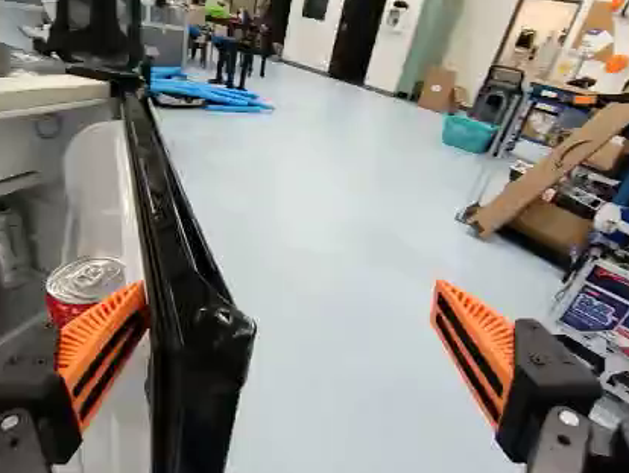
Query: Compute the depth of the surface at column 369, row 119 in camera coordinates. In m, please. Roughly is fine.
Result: 4.6 m.
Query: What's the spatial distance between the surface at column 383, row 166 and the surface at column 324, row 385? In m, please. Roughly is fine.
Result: 2.3 m.
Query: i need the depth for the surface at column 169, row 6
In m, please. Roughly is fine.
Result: 2.5 m.
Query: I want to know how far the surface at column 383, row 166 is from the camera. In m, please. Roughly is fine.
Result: 3.1 m.
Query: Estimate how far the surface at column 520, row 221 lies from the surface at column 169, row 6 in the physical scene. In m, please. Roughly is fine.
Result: 2.8 m.
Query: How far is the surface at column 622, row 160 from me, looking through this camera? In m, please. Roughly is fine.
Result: 2.4 m.
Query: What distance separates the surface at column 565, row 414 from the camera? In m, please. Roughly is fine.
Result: 0.1 m.
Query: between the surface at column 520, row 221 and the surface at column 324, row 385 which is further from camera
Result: The surface at column 520, row 221.
